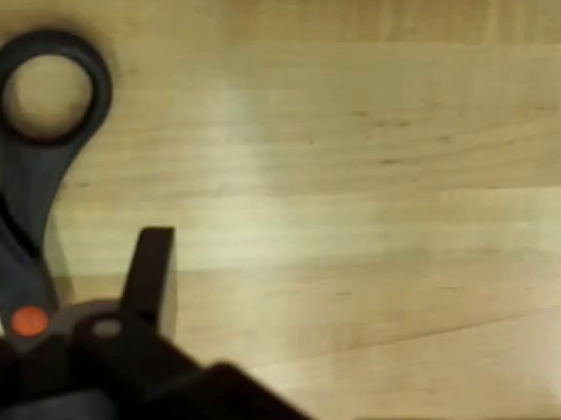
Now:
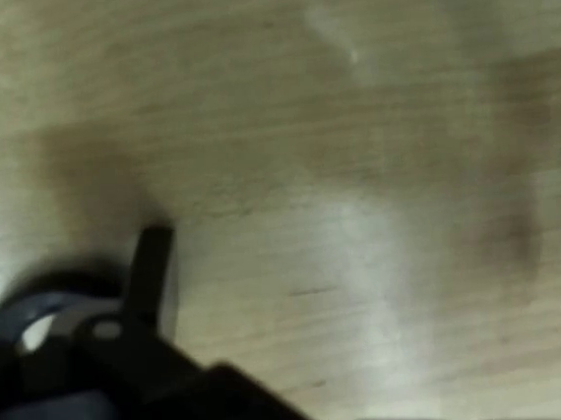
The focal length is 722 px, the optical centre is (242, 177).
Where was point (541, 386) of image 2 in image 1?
[259, 212]
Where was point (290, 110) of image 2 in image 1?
out of view
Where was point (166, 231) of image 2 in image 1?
on the gripper
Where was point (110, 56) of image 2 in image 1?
out of view
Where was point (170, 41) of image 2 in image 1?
out of view
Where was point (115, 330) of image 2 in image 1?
on the gripper
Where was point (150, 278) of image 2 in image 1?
on the gripper
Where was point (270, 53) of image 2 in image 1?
out of view
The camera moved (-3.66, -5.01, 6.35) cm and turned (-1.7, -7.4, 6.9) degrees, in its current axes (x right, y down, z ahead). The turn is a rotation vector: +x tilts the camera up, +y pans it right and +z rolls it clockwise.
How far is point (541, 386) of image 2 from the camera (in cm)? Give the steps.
Same point in image 1: (259, 212)
Lens distortion: small
Corrected for the turn = (259, 212) rotated by (1.7, 7.4, -6.9) degrees = (356, 183)
Shift in y = 183 − 386 = -203 px
Pixels from centre = 183 − 177 = 6 px
Depth = (focal length × move down − pixels from centre × move ahead) / shift = (722 × (-5.01) − 6 × 6.35) / (-203) = (-3617.22 − 38.1) / (-203) = -3655.32 / (-203) = 18.0 cm
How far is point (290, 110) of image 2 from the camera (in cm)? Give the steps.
Same point in image 1: out of view, so can't triangulate
Estimated depth ≈ 14.7 cm
